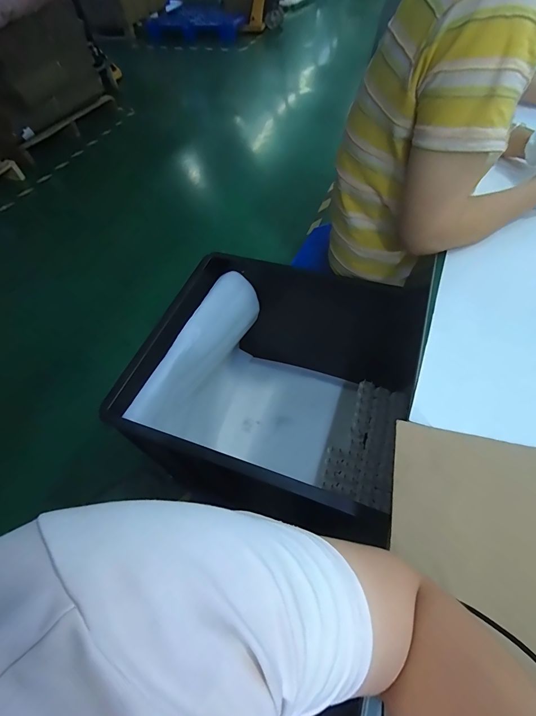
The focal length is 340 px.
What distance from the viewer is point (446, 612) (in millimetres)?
221

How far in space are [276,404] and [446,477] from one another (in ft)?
1.90

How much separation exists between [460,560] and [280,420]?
1.938ft

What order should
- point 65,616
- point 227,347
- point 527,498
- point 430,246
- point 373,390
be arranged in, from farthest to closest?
point 373,390
point 227,347
point 430,246
point 527,498
point 65,616

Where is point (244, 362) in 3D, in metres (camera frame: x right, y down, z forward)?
(-0.067, 0.012, 0.948)

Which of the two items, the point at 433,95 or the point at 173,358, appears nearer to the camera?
the point at 433,95

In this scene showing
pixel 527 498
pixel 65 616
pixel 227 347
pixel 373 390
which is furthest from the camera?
pixel 373 390

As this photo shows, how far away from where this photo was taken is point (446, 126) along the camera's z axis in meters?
0.40

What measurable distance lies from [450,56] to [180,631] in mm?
546

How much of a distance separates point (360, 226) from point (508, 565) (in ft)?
1.78

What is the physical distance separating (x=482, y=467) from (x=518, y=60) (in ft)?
1.40

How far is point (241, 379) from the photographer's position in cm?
92.9

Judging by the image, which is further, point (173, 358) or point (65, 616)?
point (173, 358)

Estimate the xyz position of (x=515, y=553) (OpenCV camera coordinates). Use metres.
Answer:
(0.224, 0.177, 0.307)

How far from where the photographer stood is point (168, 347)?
23.82 inches

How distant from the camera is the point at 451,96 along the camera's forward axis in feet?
1.28

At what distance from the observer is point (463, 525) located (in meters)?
0.33

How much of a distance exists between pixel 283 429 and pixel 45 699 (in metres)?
0.79

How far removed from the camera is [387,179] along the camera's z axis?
1.724 feet

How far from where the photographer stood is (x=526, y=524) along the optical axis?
1.043 feet

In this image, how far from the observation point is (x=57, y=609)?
10.1cm

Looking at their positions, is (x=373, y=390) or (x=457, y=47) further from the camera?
(x=373, y=390)

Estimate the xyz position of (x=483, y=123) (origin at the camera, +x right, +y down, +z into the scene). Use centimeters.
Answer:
(24.6, -26.7, 38.7)
